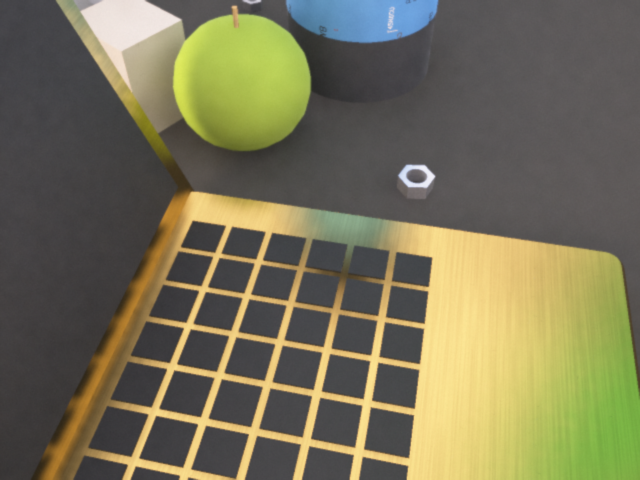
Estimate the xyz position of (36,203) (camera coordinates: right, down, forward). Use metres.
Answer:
(-0.098, -0.013, 0.219)

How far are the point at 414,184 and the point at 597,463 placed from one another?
0.495 ft

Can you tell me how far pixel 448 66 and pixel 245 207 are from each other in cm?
17.8

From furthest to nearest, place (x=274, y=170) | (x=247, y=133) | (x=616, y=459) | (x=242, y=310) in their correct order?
(x=274, y=170) → (x=247, y=133) → (x=242, y=310) → (x=616, y=459)

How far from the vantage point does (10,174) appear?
0.689 feet

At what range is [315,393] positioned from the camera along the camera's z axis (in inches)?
9.36

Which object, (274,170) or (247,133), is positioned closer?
(247,133)

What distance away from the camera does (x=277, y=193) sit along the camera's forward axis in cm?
32.5

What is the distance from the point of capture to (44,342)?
0.218 meters

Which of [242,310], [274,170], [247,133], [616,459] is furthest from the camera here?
[274,170]

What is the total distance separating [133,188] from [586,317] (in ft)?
0.641

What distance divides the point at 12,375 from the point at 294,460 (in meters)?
0.097

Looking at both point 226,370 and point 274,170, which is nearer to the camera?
point 226,370

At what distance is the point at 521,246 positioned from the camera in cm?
28.5

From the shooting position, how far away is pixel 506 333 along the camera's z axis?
10.04 inches

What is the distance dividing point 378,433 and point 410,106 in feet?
0.688

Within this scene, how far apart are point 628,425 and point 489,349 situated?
0.179 ft

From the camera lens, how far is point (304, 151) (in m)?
0.346

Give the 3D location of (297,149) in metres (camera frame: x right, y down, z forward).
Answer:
(-0.012, -0.049, 0.347)

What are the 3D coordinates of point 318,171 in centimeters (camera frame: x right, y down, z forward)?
(-0.1, -3.6, 33.6)

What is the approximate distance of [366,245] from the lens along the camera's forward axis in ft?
0.938

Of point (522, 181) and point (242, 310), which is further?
point (522, 181)

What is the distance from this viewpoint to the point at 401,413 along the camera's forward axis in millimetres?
231
